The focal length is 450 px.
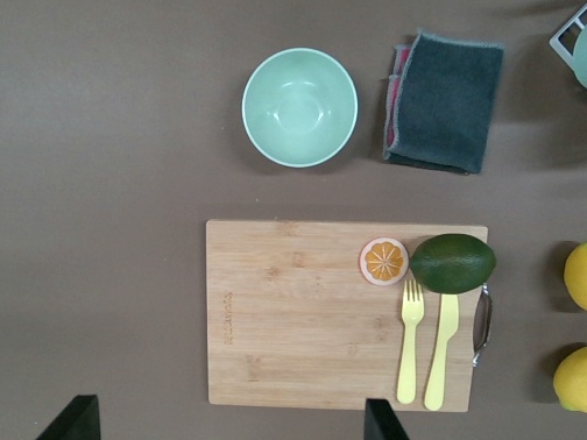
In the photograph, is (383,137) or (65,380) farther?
(65,380)

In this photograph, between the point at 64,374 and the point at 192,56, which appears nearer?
the point at 192,56

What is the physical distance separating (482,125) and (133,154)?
405mm

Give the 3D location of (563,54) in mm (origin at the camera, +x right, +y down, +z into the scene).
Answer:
(297, -183, 525)

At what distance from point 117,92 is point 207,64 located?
0.371 feet

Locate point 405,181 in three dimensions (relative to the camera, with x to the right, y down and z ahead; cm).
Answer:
(13.2, -4.5, 54.5)

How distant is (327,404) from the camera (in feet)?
1.878

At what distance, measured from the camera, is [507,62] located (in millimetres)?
529

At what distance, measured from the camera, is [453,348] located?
56.0 centimetres

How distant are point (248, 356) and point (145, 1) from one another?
440 mm

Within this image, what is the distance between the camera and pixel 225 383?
1.856 ft

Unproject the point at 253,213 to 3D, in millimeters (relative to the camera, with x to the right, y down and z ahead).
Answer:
(-49, -7, 547)

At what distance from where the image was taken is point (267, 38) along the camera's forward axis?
1.716ft

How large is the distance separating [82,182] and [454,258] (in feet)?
1.451

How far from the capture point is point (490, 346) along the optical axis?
57.0 cm

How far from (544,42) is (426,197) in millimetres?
210

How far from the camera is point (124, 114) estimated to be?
0.531 meters

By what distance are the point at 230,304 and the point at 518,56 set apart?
1.439ft

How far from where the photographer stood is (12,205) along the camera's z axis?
0.543 meters

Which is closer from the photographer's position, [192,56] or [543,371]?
[192,56]

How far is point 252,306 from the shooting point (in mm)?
550
